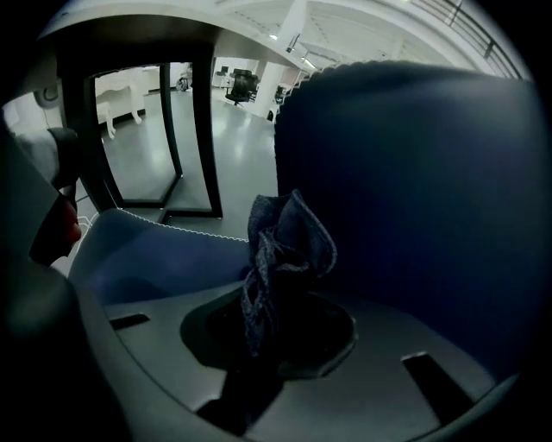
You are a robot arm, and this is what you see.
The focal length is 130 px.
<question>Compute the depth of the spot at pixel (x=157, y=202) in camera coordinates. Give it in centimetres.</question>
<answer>59.8cm.</answer>
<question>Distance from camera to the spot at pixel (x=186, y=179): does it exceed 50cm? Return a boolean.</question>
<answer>True</answer>
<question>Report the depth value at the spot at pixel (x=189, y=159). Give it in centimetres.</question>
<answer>93.7cm.</answer>
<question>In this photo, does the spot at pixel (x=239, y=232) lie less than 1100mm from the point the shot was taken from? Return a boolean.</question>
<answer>True</answer>
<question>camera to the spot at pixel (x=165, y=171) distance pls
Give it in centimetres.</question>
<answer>78.1cm.</answer>
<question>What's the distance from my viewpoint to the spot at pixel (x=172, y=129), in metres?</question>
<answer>0.519m.</answer>
